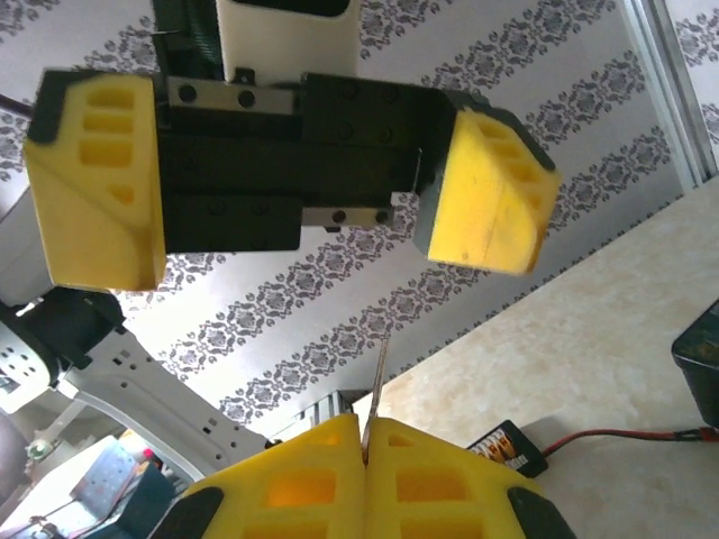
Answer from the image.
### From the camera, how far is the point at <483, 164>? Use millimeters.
Roughly 142 millimeters.

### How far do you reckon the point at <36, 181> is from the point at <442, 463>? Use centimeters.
Somewhere around 9.9 centimeters.

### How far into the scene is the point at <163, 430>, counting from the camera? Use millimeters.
The depth is 403 millimeters.

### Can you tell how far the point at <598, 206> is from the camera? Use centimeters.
The point at <598, 206> sits about 75.7 centimeters away.

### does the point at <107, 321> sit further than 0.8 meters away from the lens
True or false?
false

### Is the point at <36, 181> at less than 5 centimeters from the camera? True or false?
false

